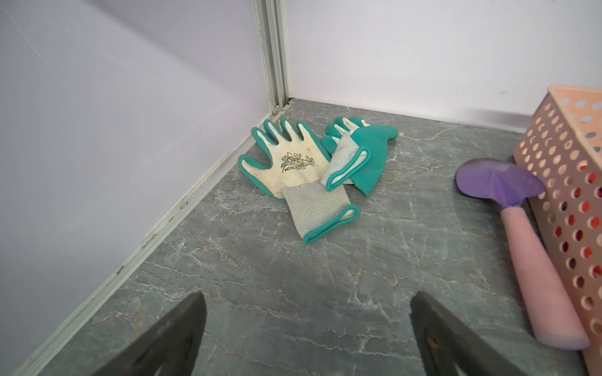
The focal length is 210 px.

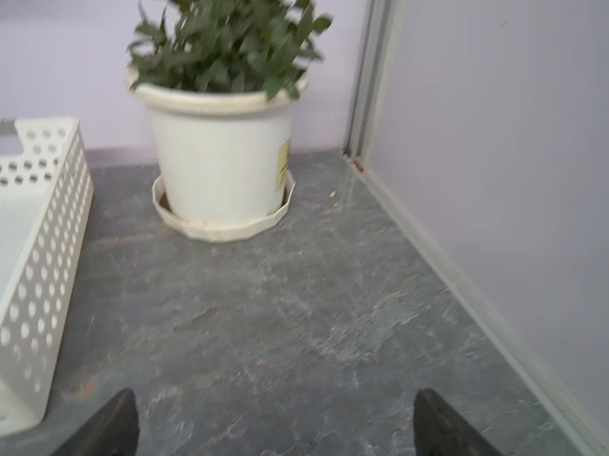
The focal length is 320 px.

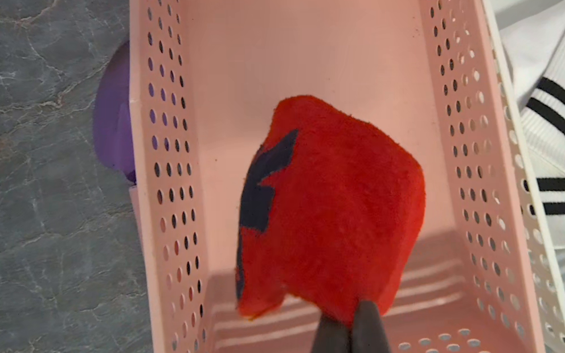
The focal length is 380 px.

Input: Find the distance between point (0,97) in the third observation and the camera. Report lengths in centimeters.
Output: 31.7
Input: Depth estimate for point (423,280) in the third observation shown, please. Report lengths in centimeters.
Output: 29.8
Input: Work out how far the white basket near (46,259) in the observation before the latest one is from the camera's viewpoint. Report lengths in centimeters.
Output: 20.4
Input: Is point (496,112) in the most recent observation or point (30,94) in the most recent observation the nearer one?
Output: point (496,112) in the most recent observation
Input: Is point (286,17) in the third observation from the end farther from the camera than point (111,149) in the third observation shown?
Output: yes
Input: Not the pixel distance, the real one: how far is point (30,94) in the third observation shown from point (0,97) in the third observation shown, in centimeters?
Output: 2.1
